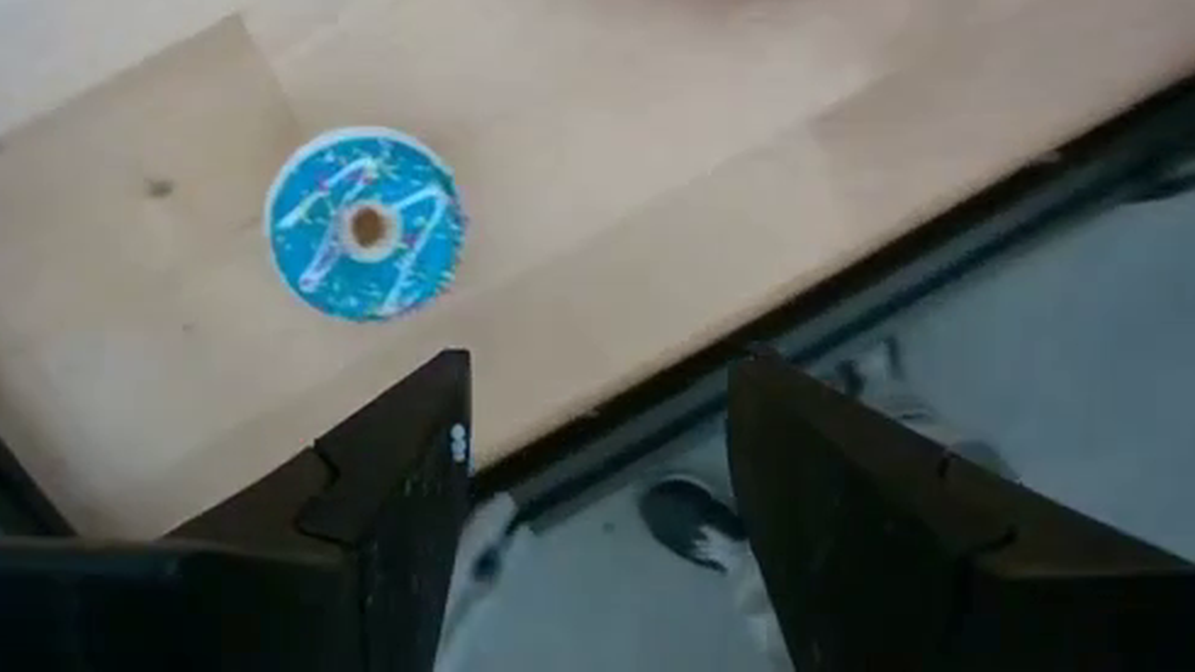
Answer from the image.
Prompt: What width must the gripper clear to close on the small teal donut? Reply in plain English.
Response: Probably around 4.7 cm.

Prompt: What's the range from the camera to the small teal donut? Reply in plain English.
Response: It's 19.1 cm away.

